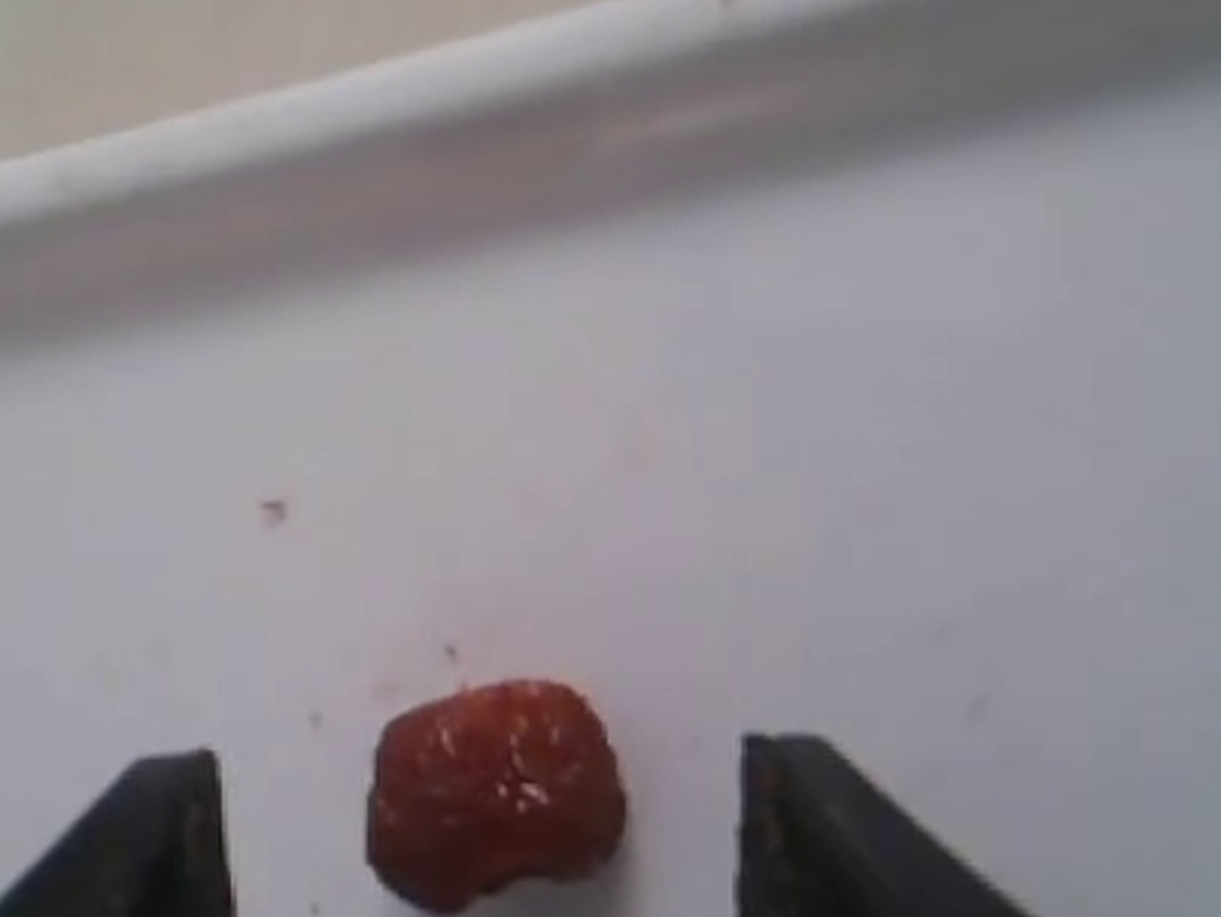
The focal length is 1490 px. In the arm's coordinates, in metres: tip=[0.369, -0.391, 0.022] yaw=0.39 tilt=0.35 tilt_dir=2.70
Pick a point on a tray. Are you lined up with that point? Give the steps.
Tray: pixel (882, 341)
Spot straight below the gripper: (510, 802)
Error right in the picture ≈ 0.031 m
Error up in the picture ≈ 0.041 m
Picture right, in the arm's axes = (cos(yaw), sin(yaw)) = (cos(0.39), sin(0.39)) = (0.925, 0.380)
Picture up, in the arm's axes = (-sin(yaw), cos(yaw)) = (-0.380, 0.925)
Move = error right × picture right + error up × picture up = 0.031 × (0.925, 0.380) + 0.041 × (-0.380, 0.925) = (0.013, 0.050) m
Goal = tip + move = (0.369, -0.391) + (0.013, 0.050) = (0.382, -0.341) m
Distance to move = √(0.013² + 0.050²) = 0.052 m
Lined up (within 0.02 m)? 0.052 ≥ 0.02, so no
